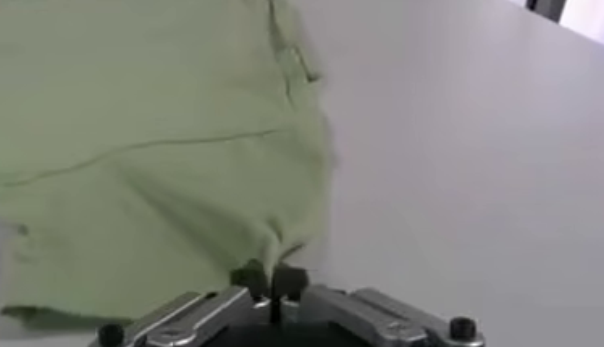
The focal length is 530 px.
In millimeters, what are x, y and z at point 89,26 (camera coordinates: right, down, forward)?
(-202, -140, 483)

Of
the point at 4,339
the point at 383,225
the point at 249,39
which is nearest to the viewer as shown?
the point at 4,339

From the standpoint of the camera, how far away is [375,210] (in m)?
0.281

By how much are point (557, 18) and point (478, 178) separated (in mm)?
1025

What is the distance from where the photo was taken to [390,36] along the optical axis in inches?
19.87

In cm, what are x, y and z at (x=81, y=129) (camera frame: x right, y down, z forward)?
(-14.4, -2.8, 33.2)

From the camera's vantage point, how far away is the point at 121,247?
0.245m

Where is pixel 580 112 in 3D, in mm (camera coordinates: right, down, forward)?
(195, -44, 389)

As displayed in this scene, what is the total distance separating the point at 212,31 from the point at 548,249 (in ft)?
1.125

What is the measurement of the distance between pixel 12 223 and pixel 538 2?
1223mm

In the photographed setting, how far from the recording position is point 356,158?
0.322 m

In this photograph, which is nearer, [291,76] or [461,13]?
[291,76]

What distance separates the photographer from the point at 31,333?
20.2 cm

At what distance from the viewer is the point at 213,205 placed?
265 mm

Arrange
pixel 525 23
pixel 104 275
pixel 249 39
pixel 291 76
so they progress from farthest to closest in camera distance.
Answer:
pixel 525 23 > pixel 249 39 > pixel 291 76 > pixel 104 275

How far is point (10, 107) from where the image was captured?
350mm

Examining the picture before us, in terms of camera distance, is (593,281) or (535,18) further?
(535,18)

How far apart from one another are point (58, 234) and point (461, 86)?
309 millimetres

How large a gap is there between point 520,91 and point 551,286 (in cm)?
21.3

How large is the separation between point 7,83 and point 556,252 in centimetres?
37.8

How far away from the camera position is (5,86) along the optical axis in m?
0.375

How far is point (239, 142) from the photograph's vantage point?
0.324m

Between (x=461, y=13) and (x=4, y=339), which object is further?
(x=461, y=13)
